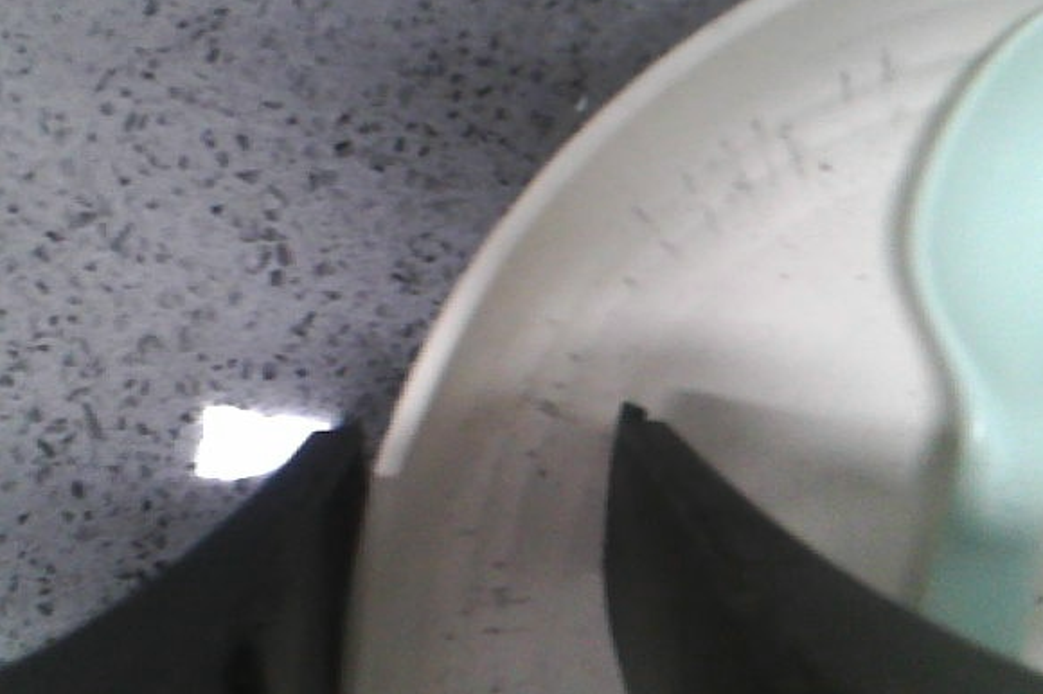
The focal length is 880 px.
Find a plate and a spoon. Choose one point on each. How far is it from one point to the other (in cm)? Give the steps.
Plate: pixel (696, 261), depth ~ 12.4 cm
Spoon: pixel (984, 250), depth ~ 12.0 cm
Gap across the image ~ 3.7 cm
Depth gap = 12.4 - 12.0 = 0.4 cm
Distance = sqrt(gap across the image**2 + depth gap**2) = sqrt(3.7**2 + 0.4**2) = 3.7 cm
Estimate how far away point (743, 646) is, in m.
0.075
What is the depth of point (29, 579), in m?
0.132
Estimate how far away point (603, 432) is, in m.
0.127
